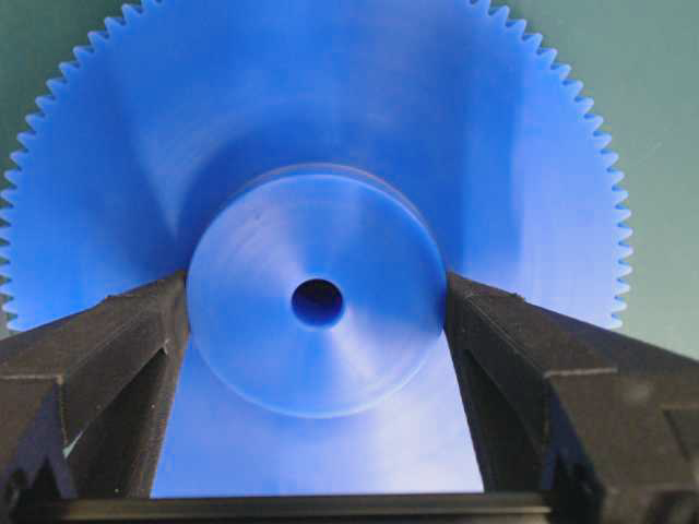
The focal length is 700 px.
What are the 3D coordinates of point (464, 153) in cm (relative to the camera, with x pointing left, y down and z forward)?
(-3.0, -2.5, 16.4)

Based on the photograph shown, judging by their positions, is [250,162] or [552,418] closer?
[552,418]

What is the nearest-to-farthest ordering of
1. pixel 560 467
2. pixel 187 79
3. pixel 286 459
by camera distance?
pixel 560 467 < pixel 187 79 < pixel 286 459

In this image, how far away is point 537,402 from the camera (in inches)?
4.06

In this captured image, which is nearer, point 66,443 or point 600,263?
point 66,443

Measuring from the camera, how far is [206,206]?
16.5 centimetres

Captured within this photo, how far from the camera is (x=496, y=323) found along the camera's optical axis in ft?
0.401

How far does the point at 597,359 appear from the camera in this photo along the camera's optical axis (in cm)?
10.2

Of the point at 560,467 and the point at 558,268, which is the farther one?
the point at 558,268

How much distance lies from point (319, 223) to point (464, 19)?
56 mm

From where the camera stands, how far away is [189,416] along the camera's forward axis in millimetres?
182

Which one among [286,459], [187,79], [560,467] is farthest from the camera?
[286,459]

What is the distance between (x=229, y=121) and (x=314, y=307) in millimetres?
49

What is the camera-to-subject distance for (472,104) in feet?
0.526

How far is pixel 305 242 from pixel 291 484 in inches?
2.99

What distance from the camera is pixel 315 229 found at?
157 mm

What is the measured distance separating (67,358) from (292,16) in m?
0.089

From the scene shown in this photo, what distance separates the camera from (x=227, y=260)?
15.9cm

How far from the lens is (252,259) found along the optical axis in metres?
0.159

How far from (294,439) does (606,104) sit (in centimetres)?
12.0

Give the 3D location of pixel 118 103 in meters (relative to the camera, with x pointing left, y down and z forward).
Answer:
(0.050, -0.035, 0.158)

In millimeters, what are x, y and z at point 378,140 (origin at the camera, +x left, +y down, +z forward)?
(-10, -27, 161)

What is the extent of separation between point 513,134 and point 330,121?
0.142 feet
